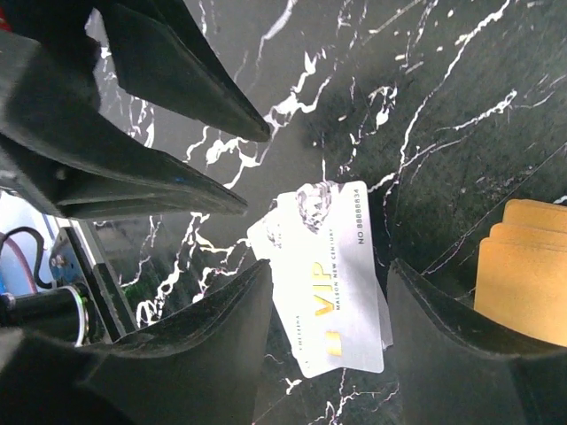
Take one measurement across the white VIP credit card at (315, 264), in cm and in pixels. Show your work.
Real size ≈ 8.9 cm
Edges: (302, 186), (334, 368)
Size in pixels = √((334 - 302)² + (368 - 186)²) = 185 px
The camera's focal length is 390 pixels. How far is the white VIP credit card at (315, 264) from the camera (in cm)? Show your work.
Distance = focal length · real size / size in pixels = 390 · 8.9 / 185 = 18.8 cm
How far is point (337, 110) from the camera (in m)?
0.20
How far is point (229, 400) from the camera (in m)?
0.09
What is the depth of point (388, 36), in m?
0.18
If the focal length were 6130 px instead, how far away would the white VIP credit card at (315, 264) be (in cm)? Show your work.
Distance = focal length · real size / size in pixels = 6130 · 8.9 / 185 = 294.9 cm
